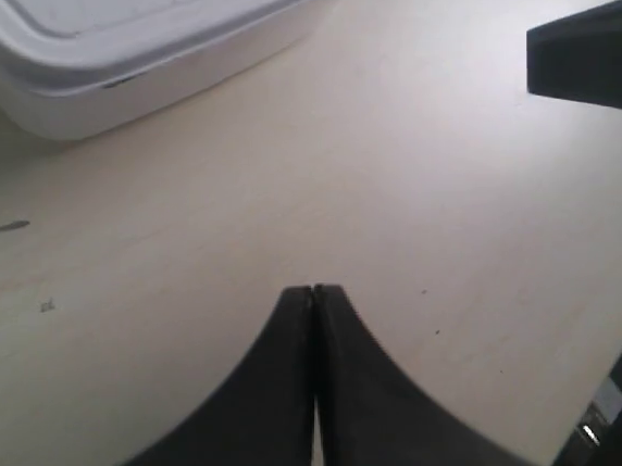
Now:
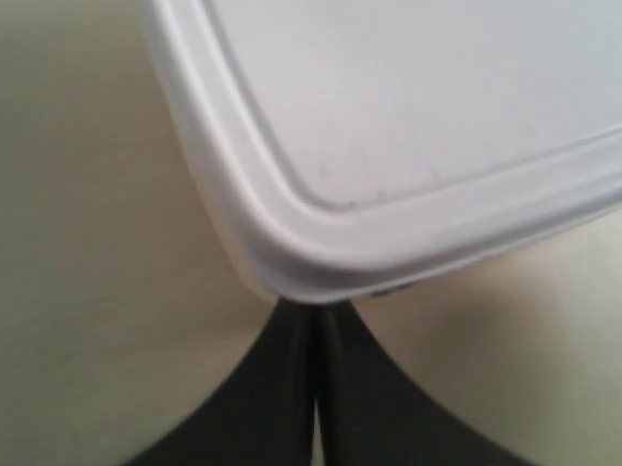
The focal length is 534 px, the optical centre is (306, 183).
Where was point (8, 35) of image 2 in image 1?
out of view
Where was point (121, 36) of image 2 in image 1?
out of view
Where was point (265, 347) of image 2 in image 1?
on the gripper
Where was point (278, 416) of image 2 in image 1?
on the gripper
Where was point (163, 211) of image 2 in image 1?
out of view
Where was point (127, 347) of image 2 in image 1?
out of view
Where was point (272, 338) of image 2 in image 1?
on the gripper
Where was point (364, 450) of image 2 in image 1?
on the gripper
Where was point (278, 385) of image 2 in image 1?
on the gripper
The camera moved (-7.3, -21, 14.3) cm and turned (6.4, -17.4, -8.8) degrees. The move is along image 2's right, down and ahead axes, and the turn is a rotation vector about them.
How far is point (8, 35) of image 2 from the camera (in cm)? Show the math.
Same point in image 1: out of view, so can't triangulate
Depth ≈ 17.8 cm
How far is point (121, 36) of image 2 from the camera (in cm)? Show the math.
Same point in image 1: out of view, so can't triangulate
Depth ≈ 18.6 cm
